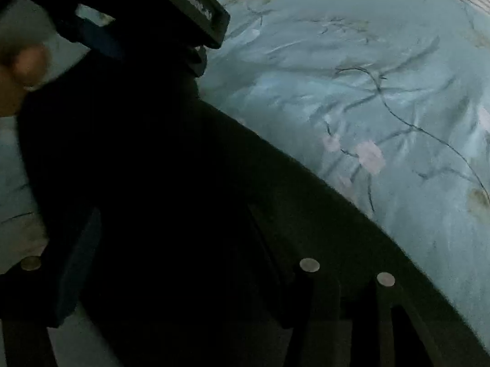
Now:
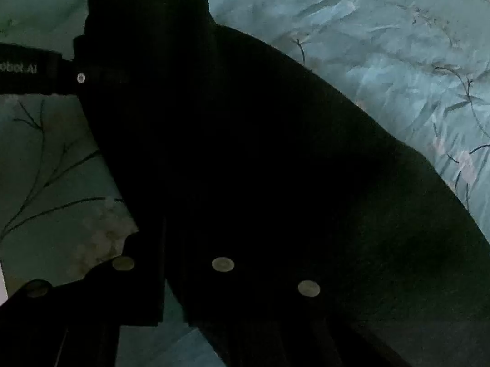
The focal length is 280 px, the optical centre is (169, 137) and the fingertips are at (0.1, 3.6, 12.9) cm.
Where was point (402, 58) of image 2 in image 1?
[297, 70]
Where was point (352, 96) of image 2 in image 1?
[235, 114]
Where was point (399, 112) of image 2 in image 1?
[284, 120]
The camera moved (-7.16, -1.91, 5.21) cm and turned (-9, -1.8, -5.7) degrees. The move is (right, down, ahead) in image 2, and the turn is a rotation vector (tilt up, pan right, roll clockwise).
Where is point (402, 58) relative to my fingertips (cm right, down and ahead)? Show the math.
Same point in image 1: (297, 70)
Lens distortion: too large to triangulate
Estimated depth ≈ 18.6 cm
Right of the camera ≈ 21.8 cm
Down from the camera ≈ -7.4 cm
Offset = (right, down, depth) - fingertips = (21.8, -7.4, 18.6) - (0.1, 3.6, 12.9) = (21.7, -11.0, 5.7) cm
Is that point where the fingertips would close? no
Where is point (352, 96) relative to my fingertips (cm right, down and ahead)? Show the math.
Same point in image 1: (235, 114)
Lens distortion: too large to triangulate
Estimated depth ≈ 17.6 cm
Right of the camera ≈ 13.7 cm
Down from the camera ≈ -3.1 cm
Offset = (right, down, depth) - fingertips = (13.7, -3.1, 17.6) - (0.1, 3.6, 12.9) = (13.6, -6.7, 4.7) cm
Is that point where the fingertips would close? no
